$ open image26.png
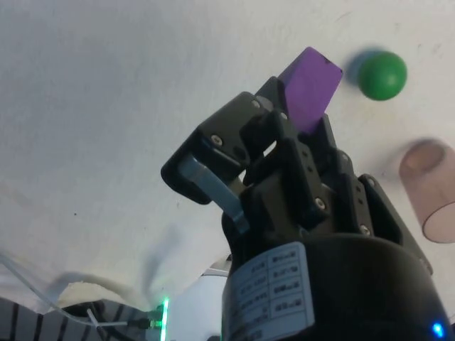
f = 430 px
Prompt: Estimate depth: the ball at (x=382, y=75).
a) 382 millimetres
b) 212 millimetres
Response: a) 382 millimetres

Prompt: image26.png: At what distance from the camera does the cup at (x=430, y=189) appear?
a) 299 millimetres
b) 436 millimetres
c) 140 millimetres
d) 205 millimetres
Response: b) 436 millimetres

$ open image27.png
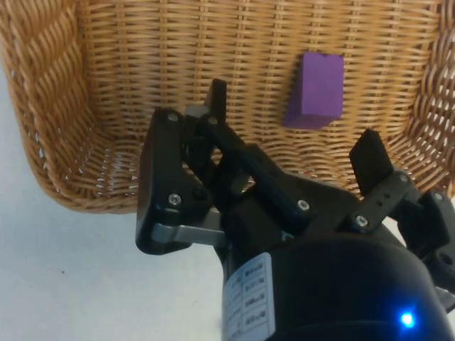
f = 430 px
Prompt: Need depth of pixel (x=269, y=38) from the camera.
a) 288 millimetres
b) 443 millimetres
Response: a) 288 millimetres

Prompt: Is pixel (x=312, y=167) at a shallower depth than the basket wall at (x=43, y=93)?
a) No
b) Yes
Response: a) No

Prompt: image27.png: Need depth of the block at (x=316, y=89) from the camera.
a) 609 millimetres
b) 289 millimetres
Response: b) 289 millimetres

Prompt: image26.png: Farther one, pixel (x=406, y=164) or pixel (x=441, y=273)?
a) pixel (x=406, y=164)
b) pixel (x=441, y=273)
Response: b) pixel (x=441, y=273)

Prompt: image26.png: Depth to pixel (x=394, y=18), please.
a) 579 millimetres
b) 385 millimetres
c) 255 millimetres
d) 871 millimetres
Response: b) 385 millimetres

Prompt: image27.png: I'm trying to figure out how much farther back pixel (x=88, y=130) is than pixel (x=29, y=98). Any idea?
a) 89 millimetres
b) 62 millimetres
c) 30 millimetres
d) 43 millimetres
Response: b) 62 millimetres

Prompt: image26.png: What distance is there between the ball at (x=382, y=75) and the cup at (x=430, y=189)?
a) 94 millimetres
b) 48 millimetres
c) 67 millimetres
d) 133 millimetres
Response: d) 133 millimetres

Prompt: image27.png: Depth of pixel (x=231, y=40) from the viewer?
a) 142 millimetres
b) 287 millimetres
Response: b) 287 millimetres

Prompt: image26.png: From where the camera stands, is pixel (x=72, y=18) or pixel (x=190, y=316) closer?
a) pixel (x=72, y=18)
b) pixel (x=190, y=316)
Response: a) pixel (x=72, y=18)

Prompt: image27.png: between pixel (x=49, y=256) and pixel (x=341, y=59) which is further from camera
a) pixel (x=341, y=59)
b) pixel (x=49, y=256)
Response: b) pixel (x=49, y=256)

